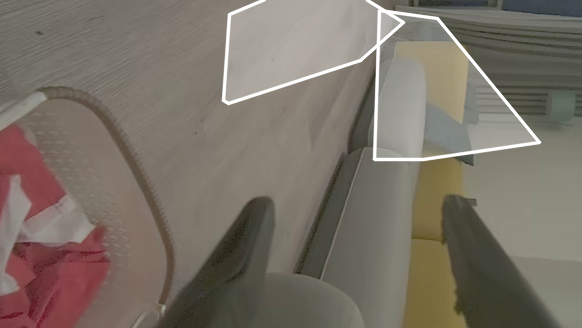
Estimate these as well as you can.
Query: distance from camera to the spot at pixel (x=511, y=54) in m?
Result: 3.72m
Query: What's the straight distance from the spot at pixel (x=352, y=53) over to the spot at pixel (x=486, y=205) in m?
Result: 1.65m
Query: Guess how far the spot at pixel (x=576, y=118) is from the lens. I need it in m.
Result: 3.88m
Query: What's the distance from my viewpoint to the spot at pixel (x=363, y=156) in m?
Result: 1.99m
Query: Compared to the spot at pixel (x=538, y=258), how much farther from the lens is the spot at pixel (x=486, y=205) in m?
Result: 0.41m
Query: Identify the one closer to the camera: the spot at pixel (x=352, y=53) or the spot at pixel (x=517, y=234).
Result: the spot at pixel (x=352, y=53)
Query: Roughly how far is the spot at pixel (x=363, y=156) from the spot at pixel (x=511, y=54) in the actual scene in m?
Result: 2.72m
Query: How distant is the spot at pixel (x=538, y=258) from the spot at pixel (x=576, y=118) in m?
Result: 2.23m
